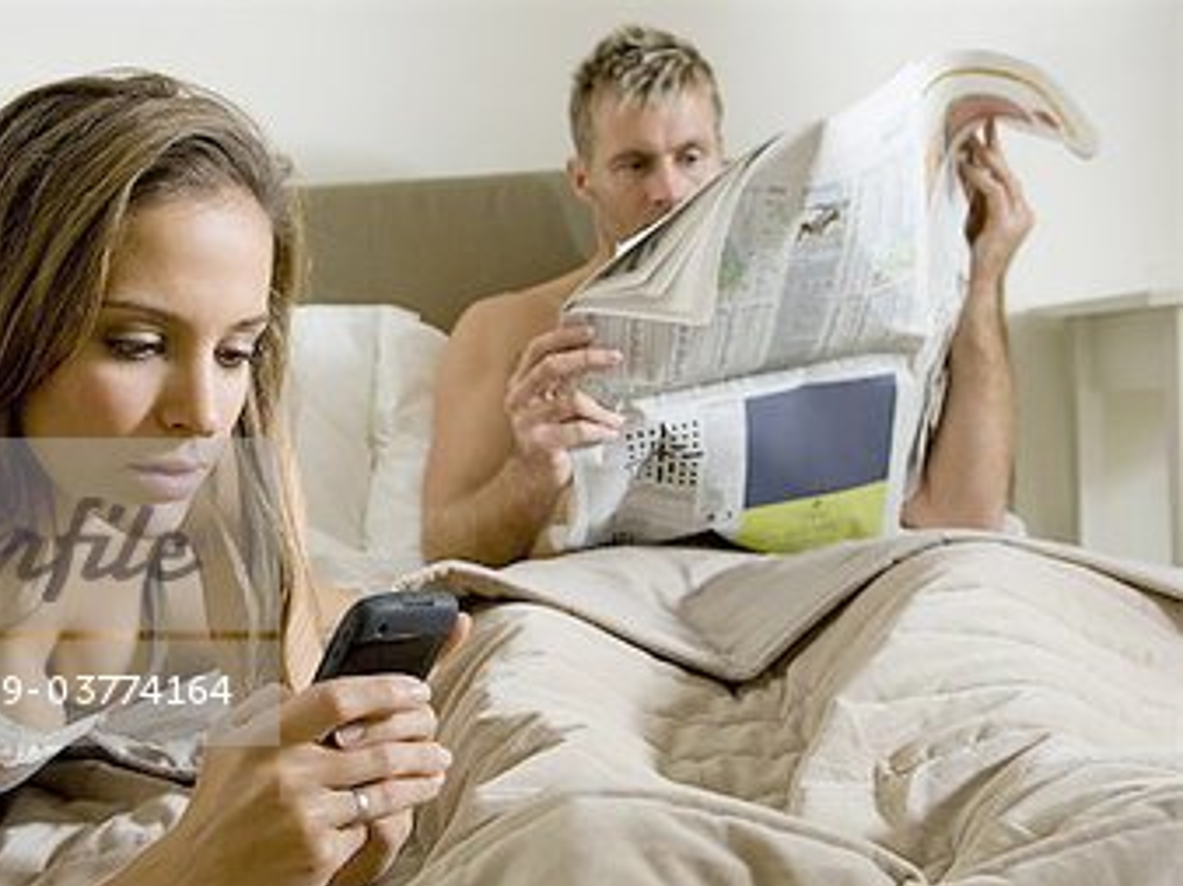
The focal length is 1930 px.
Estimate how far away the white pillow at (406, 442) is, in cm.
179.7
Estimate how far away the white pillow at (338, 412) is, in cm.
180.5
